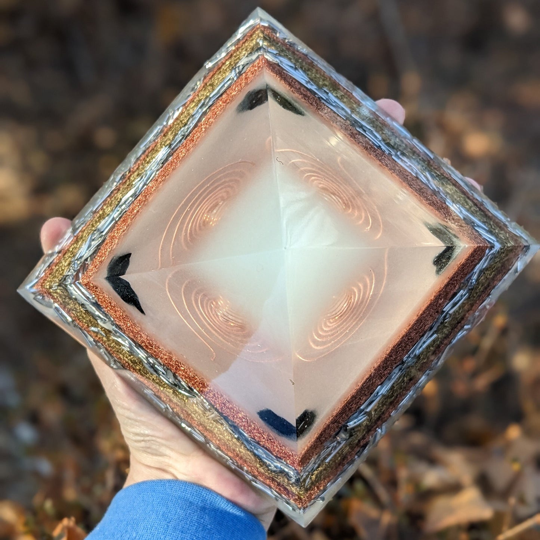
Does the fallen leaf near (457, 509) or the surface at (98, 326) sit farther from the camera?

The fallen leaf near (457, 509)

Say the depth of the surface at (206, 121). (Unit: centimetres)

68.2cm

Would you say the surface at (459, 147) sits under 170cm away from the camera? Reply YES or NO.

YES

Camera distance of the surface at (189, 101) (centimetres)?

69.7cm

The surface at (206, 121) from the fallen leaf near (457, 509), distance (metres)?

0.517m

